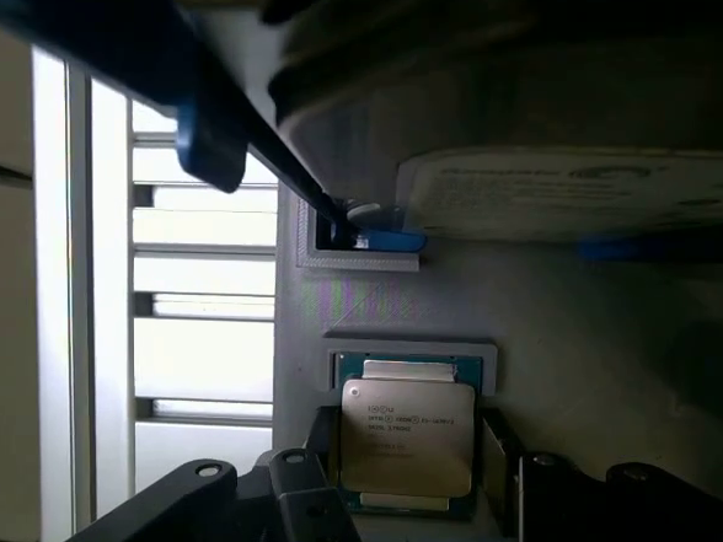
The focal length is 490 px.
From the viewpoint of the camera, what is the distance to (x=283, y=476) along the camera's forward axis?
95 millimetres

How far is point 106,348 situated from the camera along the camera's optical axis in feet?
0.580

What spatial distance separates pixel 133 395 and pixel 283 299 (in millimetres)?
69

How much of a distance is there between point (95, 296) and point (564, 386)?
0.556 feet

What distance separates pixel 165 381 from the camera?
0.580 feet

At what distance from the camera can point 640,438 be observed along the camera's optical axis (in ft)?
0.530

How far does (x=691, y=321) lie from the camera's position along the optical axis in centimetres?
15.9

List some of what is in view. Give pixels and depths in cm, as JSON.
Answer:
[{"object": "cpu", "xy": [407, 439], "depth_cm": 14.0}]

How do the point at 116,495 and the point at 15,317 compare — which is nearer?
the point at 116,495

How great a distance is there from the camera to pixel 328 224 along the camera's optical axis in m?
0.133

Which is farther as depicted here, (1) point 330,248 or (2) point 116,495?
(2) point 116,495

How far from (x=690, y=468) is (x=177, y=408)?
18.3 cm

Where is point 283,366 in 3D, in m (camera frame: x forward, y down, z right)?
(0.165, 0.033, -0.027)

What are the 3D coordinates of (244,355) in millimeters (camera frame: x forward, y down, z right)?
(174, 31, -42)

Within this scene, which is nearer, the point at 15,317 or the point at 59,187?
the point at 59,187

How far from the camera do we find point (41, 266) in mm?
173

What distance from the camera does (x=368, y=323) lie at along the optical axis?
16.3 cm

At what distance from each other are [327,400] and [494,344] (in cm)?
6.0
